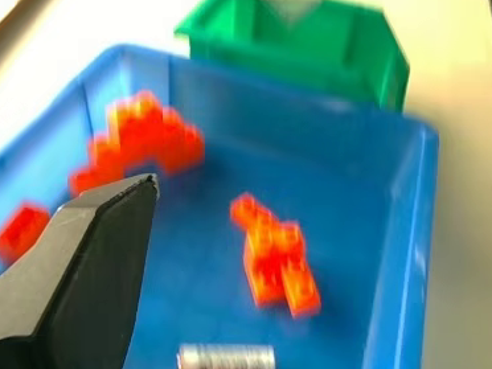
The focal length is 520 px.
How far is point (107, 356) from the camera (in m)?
0.075
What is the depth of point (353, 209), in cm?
32.5
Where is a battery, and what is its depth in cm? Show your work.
Pixel: (225, 361)
Endpoints: (177, 365), (275, 365)
Apparent size = 275 − 177 = 98 px
Physical size ≈ 4.4 cm
Depth = focal length × physical size / apparent size = 520 × 4.4 / 98 = 23.3 cm
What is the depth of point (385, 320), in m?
0.250
